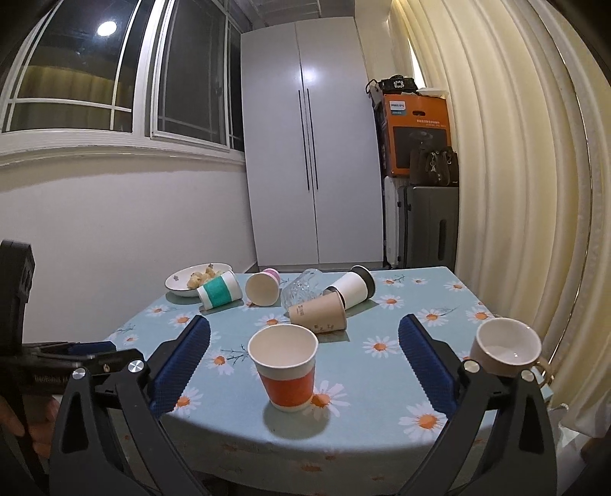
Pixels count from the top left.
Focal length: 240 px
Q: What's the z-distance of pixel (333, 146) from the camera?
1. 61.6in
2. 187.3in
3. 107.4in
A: 1.
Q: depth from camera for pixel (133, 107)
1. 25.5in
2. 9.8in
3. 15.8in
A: 1.
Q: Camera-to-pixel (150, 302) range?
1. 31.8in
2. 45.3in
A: 1.
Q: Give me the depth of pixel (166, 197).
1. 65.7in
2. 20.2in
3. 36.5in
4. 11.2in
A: 3.
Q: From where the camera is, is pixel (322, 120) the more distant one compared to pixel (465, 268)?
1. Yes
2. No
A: 1.
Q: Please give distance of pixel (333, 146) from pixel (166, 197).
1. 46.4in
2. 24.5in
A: 1.
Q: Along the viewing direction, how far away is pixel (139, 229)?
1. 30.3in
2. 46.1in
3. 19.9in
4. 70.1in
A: 1.
